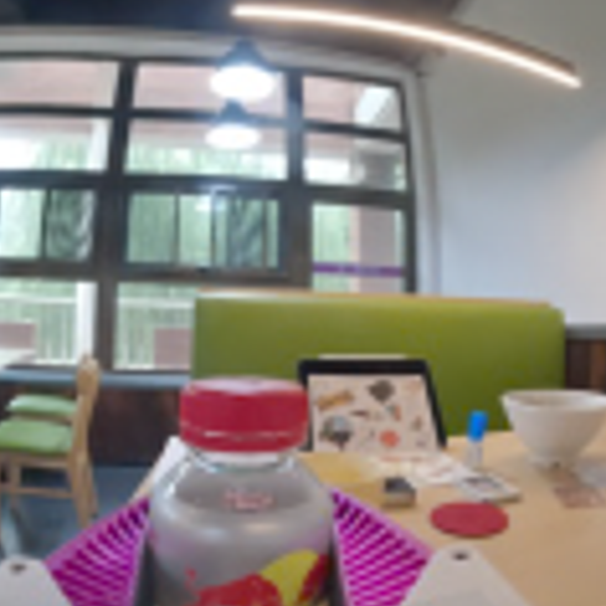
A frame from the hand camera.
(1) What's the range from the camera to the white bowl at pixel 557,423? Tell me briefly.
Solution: Depth: 0.5 m.
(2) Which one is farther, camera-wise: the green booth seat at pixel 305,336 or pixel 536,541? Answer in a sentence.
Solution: I'd go with the green booth seat at pixel 305,336.
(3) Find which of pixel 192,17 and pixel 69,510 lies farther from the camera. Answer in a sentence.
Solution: Pixel 192,17 lies farther out.
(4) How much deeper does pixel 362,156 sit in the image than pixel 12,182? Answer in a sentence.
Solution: My estimate is 0.8 m.
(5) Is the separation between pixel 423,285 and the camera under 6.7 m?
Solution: Yes
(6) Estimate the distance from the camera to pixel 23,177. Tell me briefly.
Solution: Somewhere near 2.7 m.
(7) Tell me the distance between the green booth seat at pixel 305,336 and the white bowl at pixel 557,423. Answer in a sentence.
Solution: They're about 0.9 m apart.
